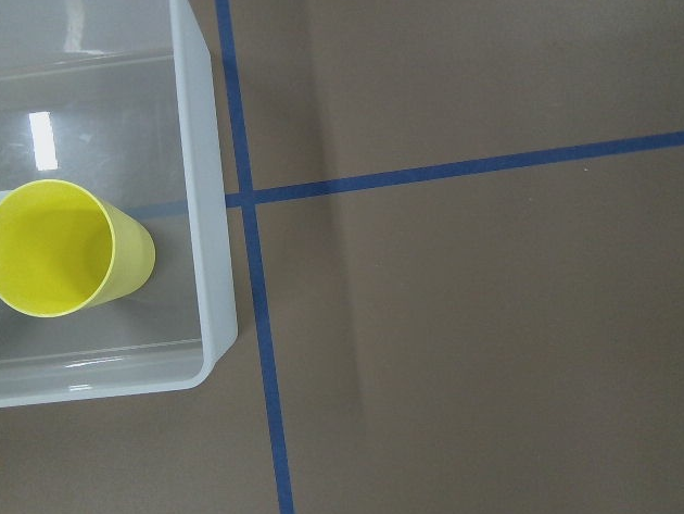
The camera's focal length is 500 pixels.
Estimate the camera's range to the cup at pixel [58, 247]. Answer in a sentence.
The cup at pixel [58, 247] lies at roughly 32.6 centimetres from the camera.
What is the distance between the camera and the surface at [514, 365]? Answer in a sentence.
The camera sees the surface at [514, 365] at a depth of 35.0 centimetres.
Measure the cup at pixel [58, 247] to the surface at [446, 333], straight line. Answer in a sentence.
The cup at pixel [58, 247] and the surface at [446, 333] are 26.5 centimetres apart.
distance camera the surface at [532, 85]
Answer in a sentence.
The surface at [532, 85] has a depth from the camera of 36.0 centimetres.
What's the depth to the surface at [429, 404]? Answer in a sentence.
In camera coordinates, the surface at [429, 404] has a depth of 35.0 centimetres.
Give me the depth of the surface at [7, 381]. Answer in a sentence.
The surface at [7, 381] sits 31.9 centimetres from the camera.
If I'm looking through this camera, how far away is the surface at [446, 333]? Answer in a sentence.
From the lens, the surface at [446, 333] is about 35.2 centimetres away.
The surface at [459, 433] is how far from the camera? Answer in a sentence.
From the viewpoint of this photo, the surface at [459, 433] is 34.8 centimetres away.
